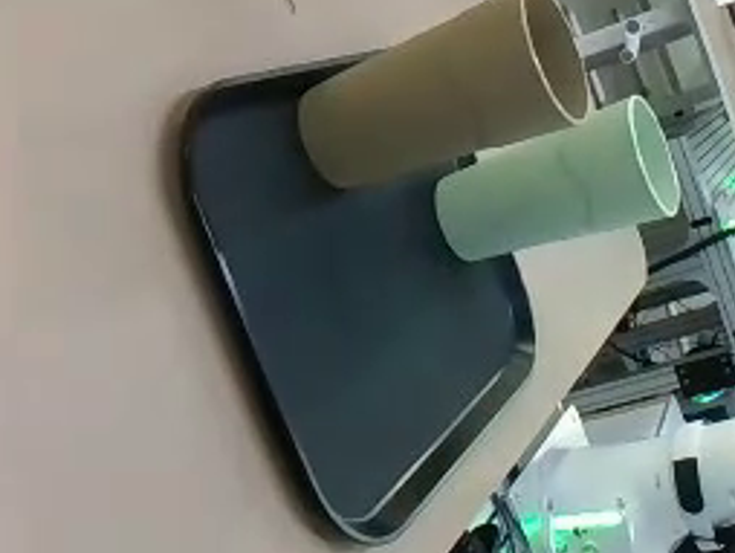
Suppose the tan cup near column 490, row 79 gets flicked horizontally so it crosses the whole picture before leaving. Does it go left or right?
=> Left.
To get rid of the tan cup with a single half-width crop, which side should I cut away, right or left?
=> Right.
